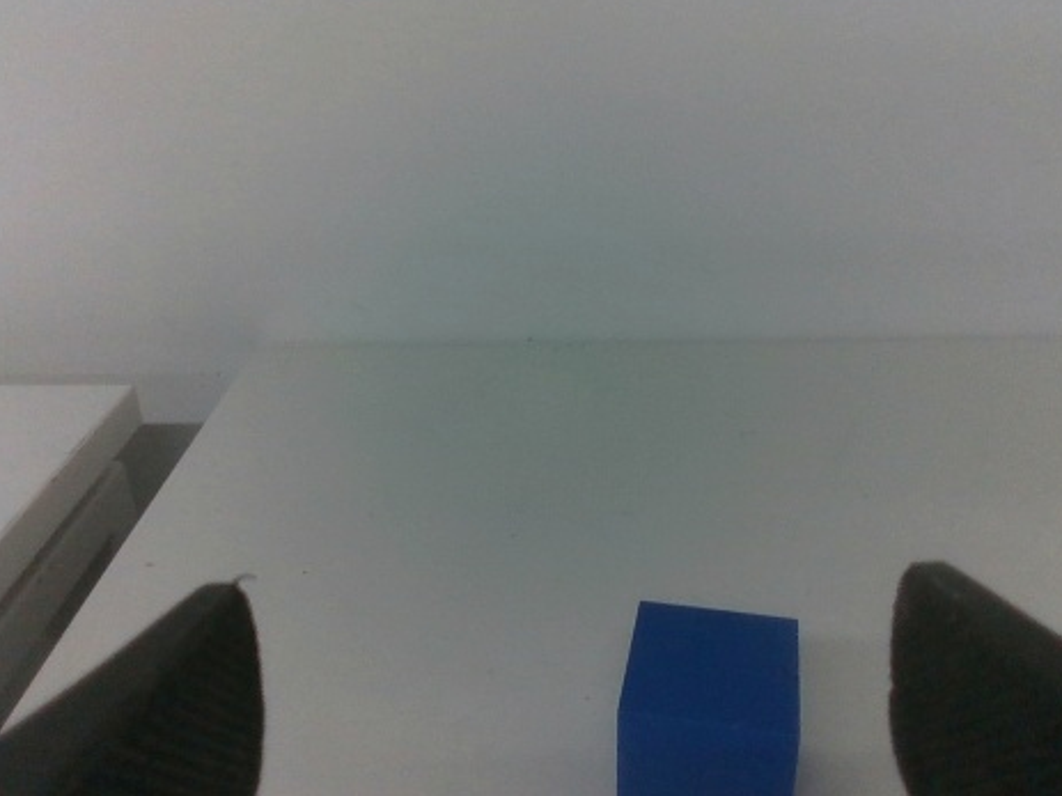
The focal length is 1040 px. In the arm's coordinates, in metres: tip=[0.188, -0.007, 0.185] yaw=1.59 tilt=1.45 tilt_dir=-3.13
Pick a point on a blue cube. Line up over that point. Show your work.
Blue cube: at (712, 693)
Going straight down, the gripper lands: below the image
Error right in the image ≈ 0.047 m
Error up in the image ≈ 0.129 m
Image right, in the arm's axes = (cos(yaw), sin(yaw)) = (cos(1.59), sin(1.59)) = (-0.019, 1.000)
Image up, in the arm's axes = (-sin(yaw), cos(yaw)) = (-1.000, -0.019)
Move = error right × image right + error up × image up = 0.047 × (-0.019, 1.000) + 0.129 × (-1.000, -0.019) = (-0.130, 0.045) m
Goal = tip + move = (0.188, -0.007) + (-0.130, 0.045) = (0.058, 0.038) m
Distance to move = √((-0.130)² + 0.045²) = 0.138 m
Lined up already (within 0.02 m)? 0.138 ≥ 0.02, so no
